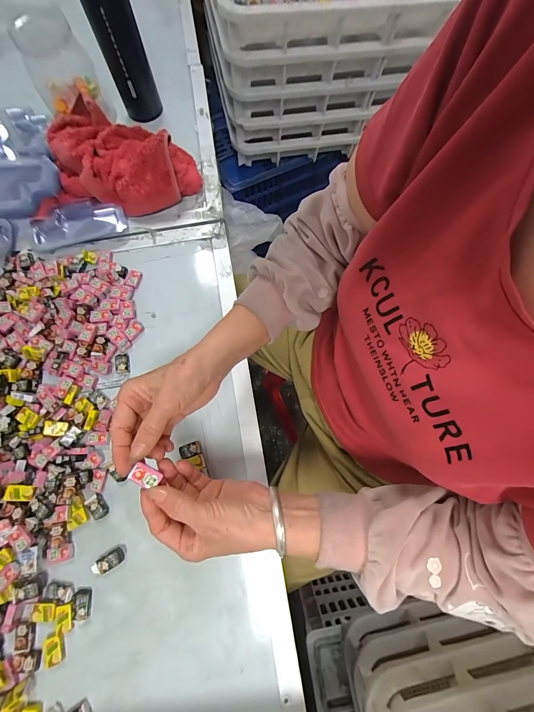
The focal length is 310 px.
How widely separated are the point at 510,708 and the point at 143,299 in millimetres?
619

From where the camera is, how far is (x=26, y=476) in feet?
1.18

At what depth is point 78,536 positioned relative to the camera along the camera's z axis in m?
0.36

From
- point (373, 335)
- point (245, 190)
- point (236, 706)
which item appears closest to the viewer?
point (373, 335)

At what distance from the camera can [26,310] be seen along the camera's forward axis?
1.358 ft

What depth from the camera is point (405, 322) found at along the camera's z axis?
0.23 m

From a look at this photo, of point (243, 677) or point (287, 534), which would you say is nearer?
point (287, 534)

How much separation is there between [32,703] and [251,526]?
0.32m

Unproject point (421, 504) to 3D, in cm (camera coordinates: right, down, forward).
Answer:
(13.8, 13.2, 27.1)

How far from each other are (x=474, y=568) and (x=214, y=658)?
28.5cm

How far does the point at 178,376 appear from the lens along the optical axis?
0.28 meters

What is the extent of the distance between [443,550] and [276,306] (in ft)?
0.88

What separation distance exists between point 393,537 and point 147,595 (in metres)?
0.29

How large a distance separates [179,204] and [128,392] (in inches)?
13.67

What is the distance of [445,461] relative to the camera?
0.730 feet

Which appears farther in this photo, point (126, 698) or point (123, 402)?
point (126, 698)

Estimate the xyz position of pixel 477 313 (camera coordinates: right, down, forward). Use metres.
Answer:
(0.131, -0.026, 0.190)

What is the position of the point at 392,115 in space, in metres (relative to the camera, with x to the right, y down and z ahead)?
(0.090, -0.172, 0.218)

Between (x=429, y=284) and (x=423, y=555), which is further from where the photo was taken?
(x=423, y=555)

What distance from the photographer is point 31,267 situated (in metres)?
0.44

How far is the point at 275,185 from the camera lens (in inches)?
33.37

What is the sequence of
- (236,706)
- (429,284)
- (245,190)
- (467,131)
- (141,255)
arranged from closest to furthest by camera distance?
(467,131) → (429,284) → (236,706) → (141,255) → (245,190)

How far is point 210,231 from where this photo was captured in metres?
0.48
